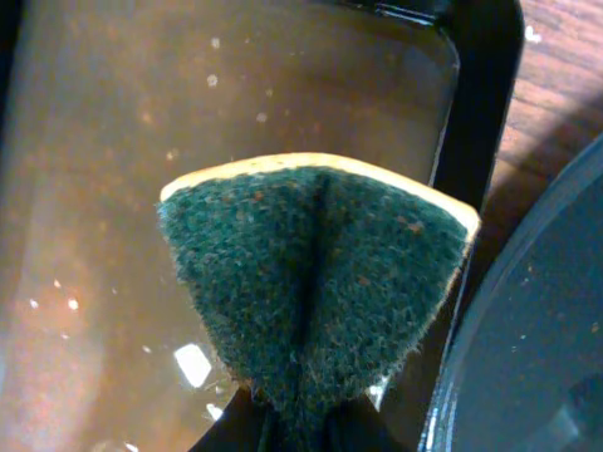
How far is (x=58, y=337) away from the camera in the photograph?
167mm

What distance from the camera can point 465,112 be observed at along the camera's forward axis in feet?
0.508

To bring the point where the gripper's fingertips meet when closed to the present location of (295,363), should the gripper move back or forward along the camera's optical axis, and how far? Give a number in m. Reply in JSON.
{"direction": "back", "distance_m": 0.025}

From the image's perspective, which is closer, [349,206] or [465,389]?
[349,206]

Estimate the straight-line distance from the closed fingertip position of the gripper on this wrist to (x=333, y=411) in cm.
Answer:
3.0

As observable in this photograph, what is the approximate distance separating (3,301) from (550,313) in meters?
0.228

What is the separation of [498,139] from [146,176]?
0.130 m

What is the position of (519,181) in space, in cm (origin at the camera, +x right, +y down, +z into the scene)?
(9.2, -1.9, 17.1)

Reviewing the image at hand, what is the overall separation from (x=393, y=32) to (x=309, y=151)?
5.7cm

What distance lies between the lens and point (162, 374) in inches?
6.70

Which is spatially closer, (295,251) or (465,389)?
(295,251)

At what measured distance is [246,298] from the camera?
69 mm

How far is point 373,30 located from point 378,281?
12.8 centimetres

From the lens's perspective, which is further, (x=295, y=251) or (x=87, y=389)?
(x=87, y=389)

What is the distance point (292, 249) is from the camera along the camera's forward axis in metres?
0.069

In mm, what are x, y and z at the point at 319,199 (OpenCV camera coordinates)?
(3, -5, 69)

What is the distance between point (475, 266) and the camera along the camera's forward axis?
0.172 metres

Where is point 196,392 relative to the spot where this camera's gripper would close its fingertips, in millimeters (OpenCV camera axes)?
(-43, 37, 76)

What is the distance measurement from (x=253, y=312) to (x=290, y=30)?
0.128 metres

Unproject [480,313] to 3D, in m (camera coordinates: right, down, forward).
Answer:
(0.072, 0.035, 0.165)

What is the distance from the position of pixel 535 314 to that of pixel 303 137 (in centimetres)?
12.4

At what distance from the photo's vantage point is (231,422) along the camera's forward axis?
62 mm

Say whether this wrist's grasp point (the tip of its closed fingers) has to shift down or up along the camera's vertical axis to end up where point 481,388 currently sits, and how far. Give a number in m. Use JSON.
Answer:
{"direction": "down", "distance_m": 0.036}

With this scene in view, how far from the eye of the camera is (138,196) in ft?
0.535

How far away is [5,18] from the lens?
145 millimetres
